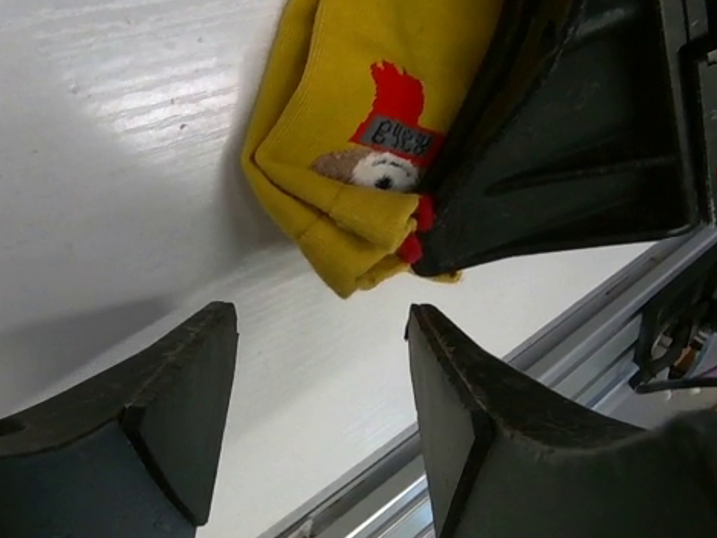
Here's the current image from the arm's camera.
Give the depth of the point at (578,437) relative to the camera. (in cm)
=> Roughly 6.7 cm from the viewpoint.
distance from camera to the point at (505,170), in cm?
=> That's 16.5 cm.
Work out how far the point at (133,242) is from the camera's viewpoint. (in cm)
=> The camera is 14.1 cm from the point at (133,242).
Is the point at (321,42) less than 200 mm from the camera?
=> Yes
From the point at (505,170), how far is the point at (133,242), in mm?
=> I'd say 99 mm.
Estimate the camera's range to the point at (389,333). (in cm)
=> I'd estimate 22.1 cm.
